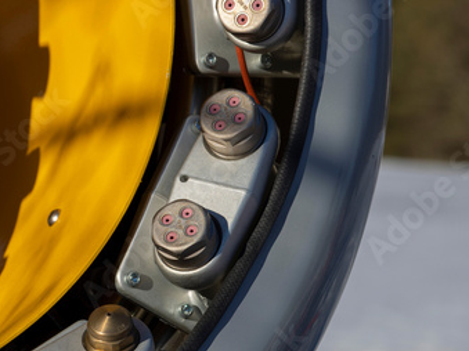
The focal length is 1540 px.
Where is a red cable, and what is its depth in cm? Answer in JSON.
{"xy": [245, 73], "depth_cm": 92.3}
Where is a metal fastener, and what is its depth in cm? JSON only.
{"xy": [109, 332], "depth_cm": 86.3}
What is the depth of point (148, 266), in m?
0.90
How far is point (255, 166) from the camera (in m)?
0.89
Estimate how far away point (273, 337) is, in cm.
87.6
